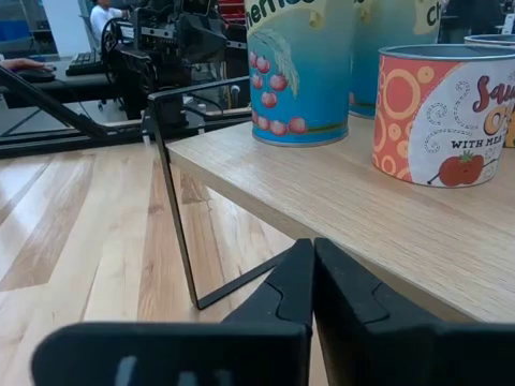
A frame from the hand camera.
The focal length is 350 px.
### Estimate the distance from the fingertips to the teal can at [299, 35].
13.0 cm.

